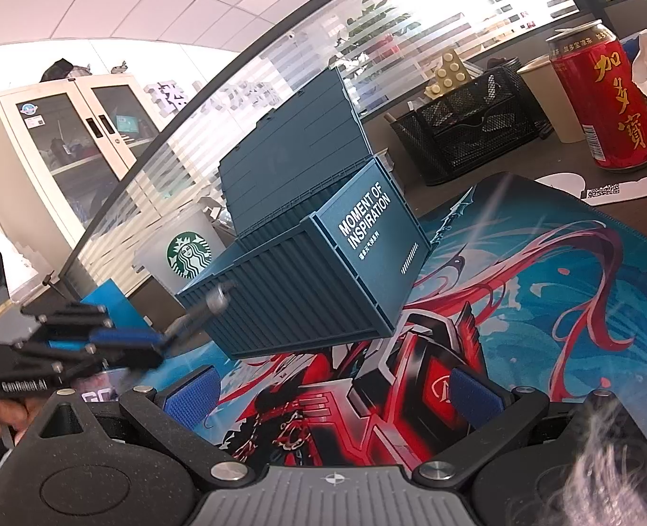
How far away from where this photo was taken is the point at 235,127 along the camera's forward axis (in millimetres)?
611

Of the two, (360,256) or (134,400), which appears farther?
(360,256)

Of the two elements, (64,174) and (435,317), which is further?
(64,174)

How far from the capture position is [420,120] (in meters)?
0.450

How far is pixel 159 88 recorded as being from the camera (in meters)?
2.243

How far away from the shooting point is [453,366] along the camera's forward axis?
170mm

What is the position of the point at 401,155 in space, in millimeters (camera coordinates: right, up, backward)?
(120, 168, -525)

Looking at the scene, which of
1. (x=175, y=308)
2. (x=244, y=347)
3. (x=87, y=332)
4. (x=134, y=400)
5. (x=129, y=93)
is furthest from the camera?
(x=129, y=93)

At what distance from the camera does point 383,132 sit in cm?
53.7

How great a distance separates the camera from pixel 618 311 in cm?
12.0

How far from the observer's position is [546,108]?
0.308 m

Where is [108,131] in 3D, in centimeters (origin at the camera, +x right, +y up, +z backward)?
(-89.9, 56.1, -121.6)

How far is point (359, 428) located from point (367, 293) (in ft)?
0.281

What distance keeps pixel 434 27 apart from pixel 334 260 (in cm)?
46.9

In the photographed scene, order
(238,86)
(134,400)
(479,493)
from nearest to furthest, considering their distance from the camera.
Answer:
1. (479,493)
2. (134,400)
3. (238,86)

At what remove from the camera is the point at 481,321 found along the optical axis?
18.4cm

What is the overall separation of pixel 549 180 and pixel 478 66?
0.956ft

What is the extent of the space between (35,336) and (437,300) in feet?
0.955

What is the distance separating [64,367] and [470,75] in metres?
0.570

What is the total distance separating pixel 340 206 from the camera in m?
0.230

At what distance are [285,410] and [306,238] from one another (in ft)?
0.388

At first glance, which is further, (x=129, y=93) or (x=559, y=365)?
(x=129, y=93)

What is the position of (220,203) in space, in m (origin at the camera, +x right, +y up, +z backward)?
(-0.171, 0.099, -0.567)
